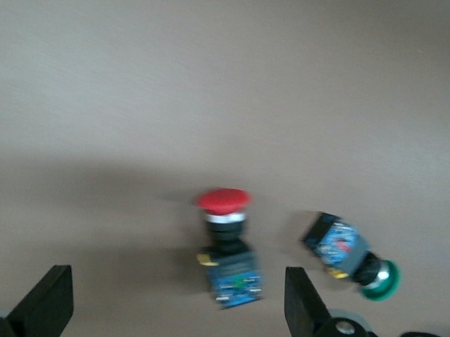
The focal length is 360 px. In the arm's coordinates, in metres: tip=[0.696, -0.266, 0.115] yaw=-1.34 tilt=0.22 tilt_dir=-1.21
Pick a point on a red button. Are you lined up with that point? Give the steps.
Red button: at (225, 201)
Spot straight below the gripper: (155, 209)
Error right in the picture ≈ 0.054 m
Error up in the picture ≈ 0.006 m
Picture right, in the arm's axes = (cos(yaw), sin(yaw)) = (cos(-1.34), sin(-1.34)) = (0.229, -0.973)
Picture up, in the arm's axes = (-sin(yaw), cos(yaw)) = (0.973, 0.229)
Move = error right × picture right + error up × picture up = 0.054 × (0.229, -0.973) + 0.006 × (0.973, 0.229) = (0.018, -0.051) m
Goal = tip + move = (0.696, -0.266) + (0.018, -0.051) = (0.714, -0.317) m
Distance to move = √(0.018² + (-0.051)²) = 0.054 m
Lined up (within 0.02 m)? 0.054 ≥ 0.02, so no
